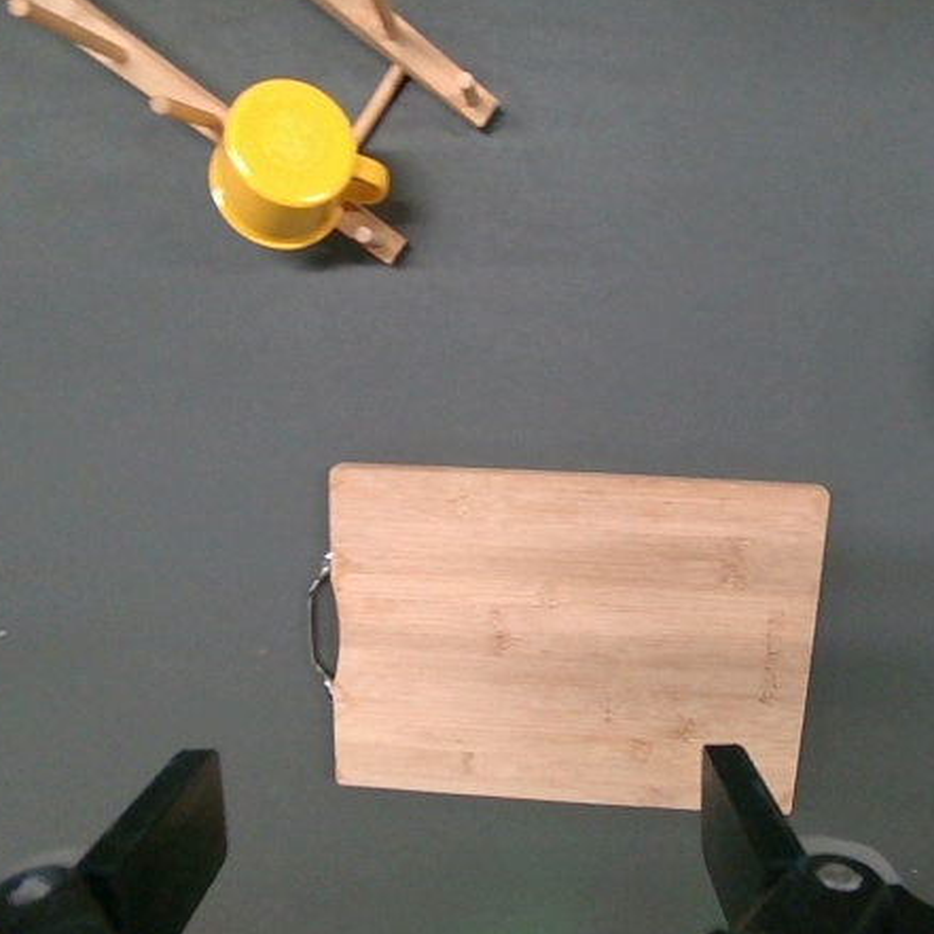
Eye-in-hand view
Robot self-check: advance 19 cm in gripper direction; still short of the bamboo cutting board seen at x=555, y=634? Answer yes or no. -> Yes
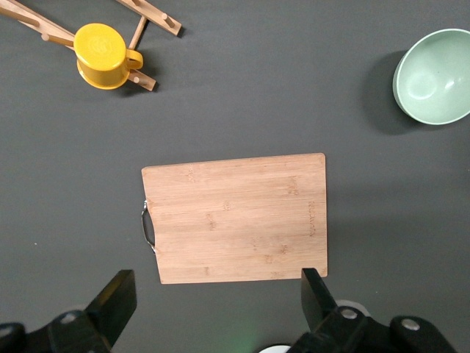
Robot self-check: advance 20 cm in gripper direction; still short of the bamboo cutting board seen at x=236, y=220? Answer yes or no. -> Yes
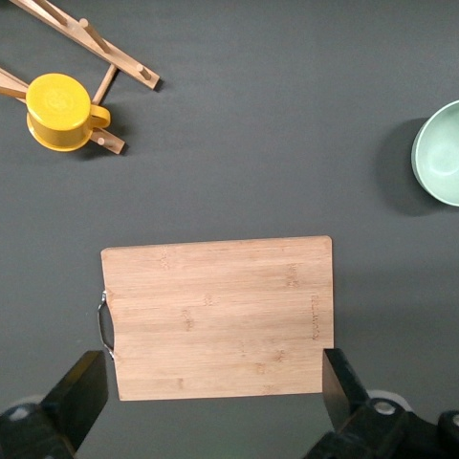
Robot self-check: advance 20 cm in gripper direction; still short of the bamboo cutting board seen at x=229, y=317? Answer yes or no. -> Yes
